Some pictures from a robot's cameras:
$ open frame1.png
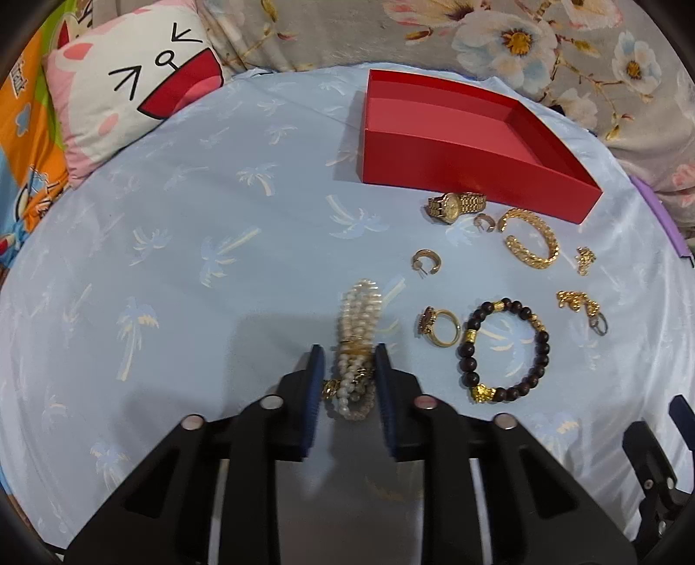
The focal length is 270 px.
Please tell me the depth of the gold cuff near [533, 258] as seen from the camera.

Roughly 16.4 cm from the viewpoint.

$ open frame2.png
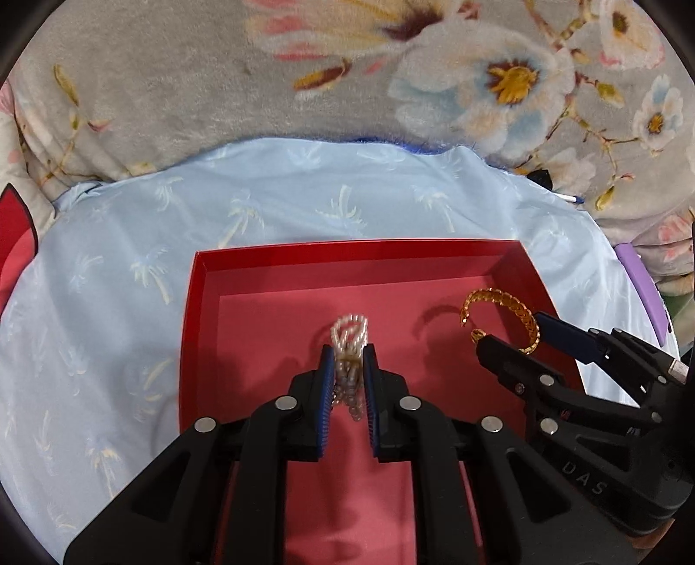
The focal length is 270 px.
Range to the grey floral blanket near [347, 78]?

Estimated at 20.0 cm.

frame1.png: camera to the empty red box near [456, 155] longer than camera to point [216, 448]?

Yep

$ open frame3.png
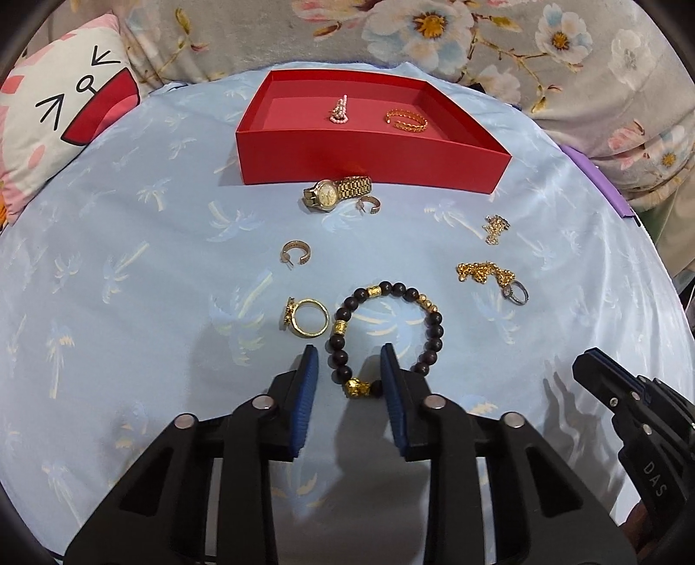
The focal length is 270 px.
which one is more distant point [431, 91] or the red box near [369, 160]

Point [431, 91] is farther.

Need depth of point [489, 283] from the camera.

It's about 16.9 cm away.

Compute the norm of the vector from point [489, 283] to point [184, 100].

It comes to 49.1 cm.

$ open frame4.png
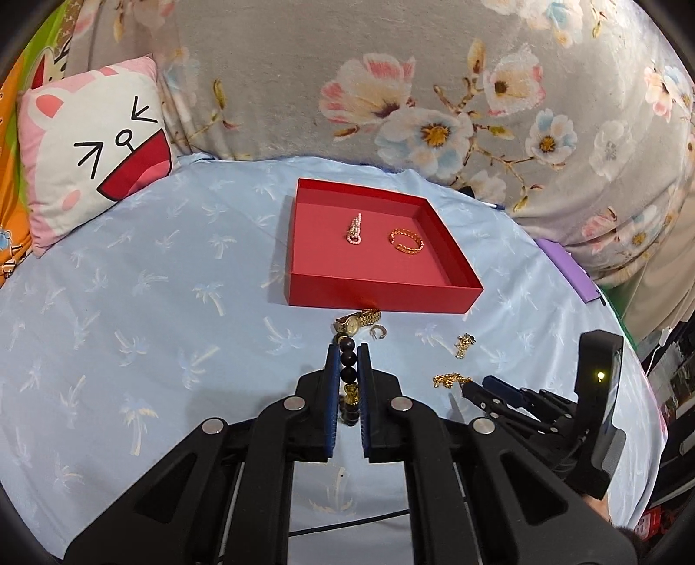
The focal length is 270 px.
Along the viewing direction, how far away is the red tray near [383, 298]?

Estimated at 30.0 cm.

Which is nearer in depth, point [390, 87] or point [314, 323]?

Point [314, 323], I think.

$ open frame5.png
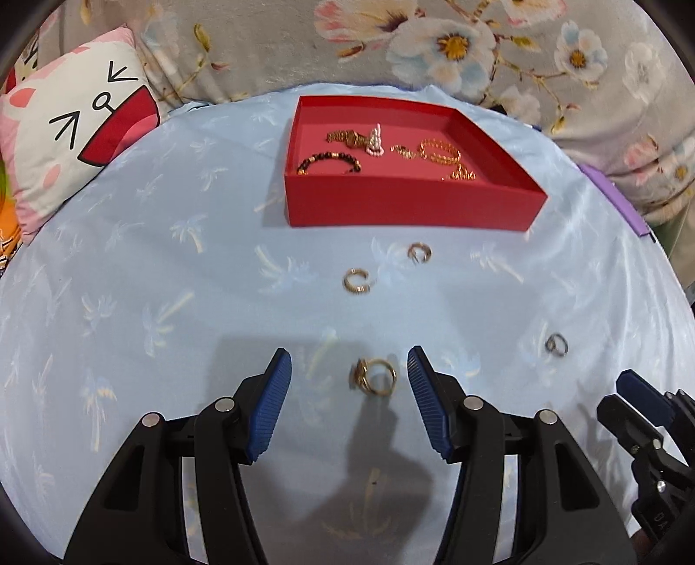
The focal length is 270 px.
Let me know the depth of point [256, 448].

It's 6.6 cm away.

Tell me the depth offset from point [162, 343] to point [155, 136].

Roughly 17.3 cm.

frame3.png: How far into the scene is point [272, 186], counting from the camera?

Roughly 20.1 cm from the viewpoint.

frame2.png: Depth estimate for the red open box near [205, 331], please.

Somewhere near 14.2 cm.

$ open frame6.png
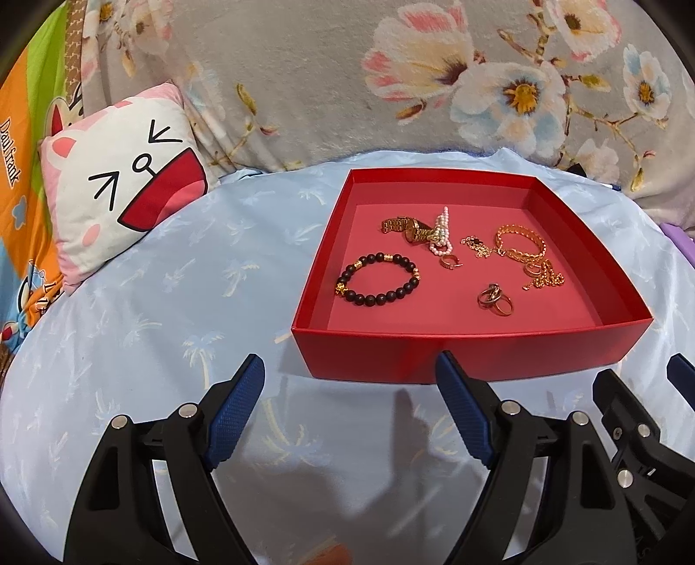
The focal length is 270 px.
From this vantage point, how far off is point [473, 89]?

30.9 cm.

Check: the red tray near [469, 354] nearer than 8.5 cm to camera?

Nope

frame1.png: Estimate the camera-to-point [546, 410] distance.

Approximately 10.8 cm.

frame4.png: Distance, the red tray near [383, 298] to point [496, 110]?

Straight line: 51.0 cm.

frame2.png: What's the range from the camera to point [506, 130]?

Its depth is about 24.8 cm.

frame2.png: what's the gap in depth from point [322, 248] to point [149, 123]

By about 3.0 cm.

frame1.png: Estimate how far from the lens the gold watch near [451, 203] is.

18.0 cm or so.

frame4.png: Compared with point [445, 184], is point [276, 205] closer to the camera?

Yep

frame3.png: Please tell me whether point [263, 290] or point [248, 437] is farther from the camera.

Point [263, 290] is further.

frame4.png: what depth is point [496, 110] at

The depth is 43.4 cm.

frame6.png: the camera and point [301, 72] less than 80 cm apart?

Yep

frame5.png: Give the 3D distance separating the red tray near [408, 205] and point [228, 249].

They're about 14.5 cm apart.

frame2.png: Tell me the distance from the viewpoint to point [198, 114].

Point [198, 114] sits about 20.5 cm away.

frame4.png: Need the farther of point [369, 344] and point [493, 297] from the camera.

Point [493, 297].

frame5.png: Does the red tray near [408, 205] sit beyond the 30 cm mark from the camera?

Nope

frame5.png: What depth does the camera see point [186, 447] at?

The depth is 6.0 cm.

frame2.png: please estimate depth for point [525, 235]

23.4 cm from the camera.

